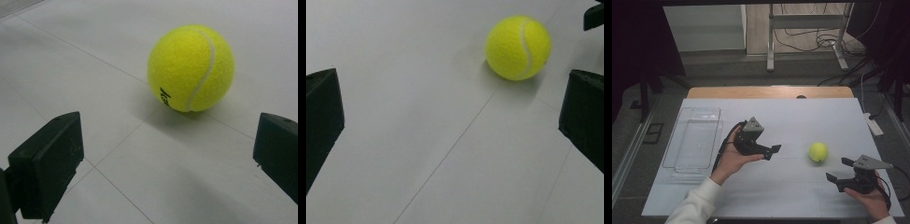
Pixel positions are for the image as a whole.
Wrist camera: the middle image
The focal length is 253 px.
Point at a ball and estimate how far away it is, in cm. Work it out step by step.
Location: (518, 46)
Edge pixels: (503, 76), (532, 18)
Size in the image = √((532 - 503)² + (76 - 18)²) = 65 px
Real size ≈ 6.3 cm
Depth = focal length · real size / size in the image = 253 · 6.3 / 65 = 24.5 cm
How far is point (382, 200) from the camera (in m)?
0.199
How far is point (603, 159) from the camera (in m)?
0.077
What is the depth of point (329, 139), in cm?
8.8
